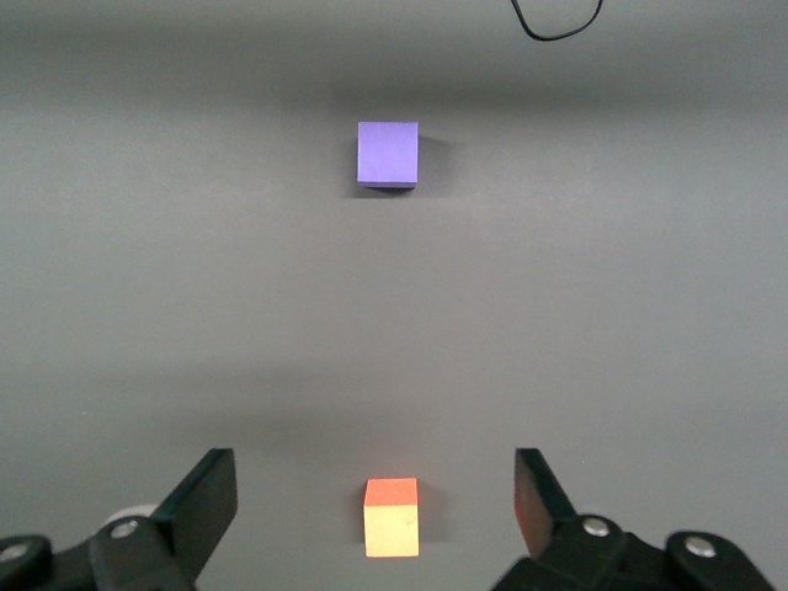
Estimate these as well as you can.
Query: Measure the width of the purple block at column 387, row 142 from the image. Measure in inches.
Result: 2.4
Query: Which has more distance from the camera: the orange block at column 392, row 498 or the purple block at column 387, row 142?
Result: orange block
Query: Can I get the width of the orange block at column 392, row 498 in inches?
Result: 2.3
